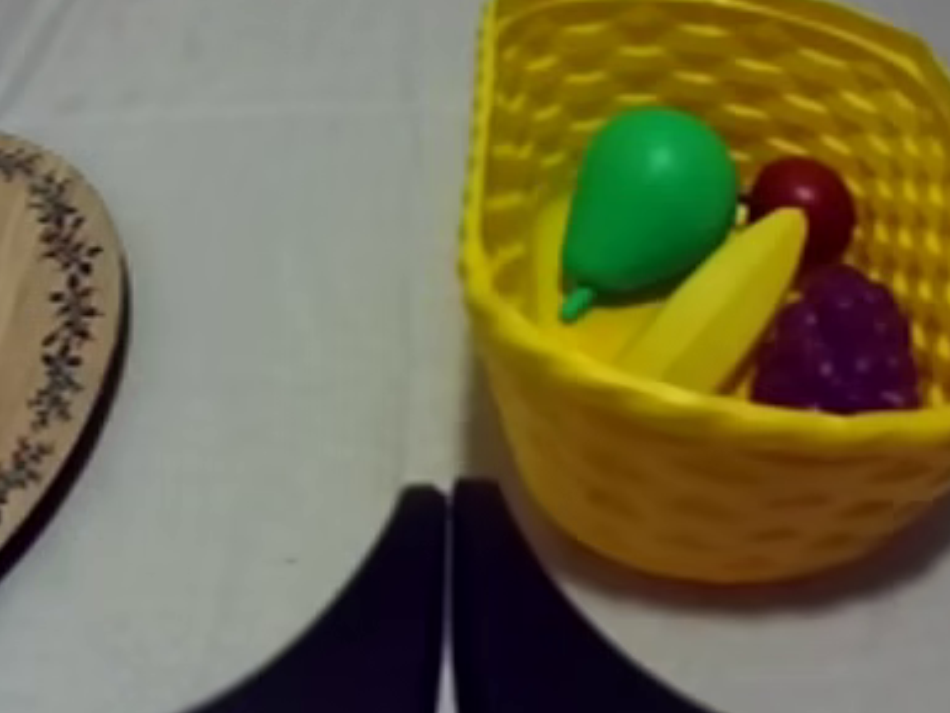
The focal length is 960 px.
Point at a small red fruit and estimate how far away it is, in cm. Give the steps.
Position in the image: (805, 203)
Edges: (767, 165), (845, 250)
Apparent size = √((845 - 767)² + (250 - 165)²) = 115 px
True size ≈ 4.6 cm
Distance = focal length · true size / apparent size = 960 · 4.6 / 115 = 38.4 cm
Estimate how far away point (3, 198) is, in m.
0.394
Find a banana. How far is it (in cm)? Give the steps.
Position in the image: (716, 299)
Edges: (693, 272), (759, 335)
Apparent size = √((759 - 693)² + (335 - 272)²) = 91 px
True size ≈ 3.3 cm
Distance = focal length · true size / apparent size = 960 · 3.3 / 91 = 34.8 cm
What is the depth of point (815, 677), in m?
0.265
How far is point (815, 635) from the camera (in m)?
0.275
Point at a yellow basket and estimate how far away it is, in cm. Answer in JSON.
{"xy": [753, 423], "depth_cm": 20.3}
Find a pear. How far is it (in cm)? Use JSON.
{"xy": [647, 196], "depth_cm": 34.3}
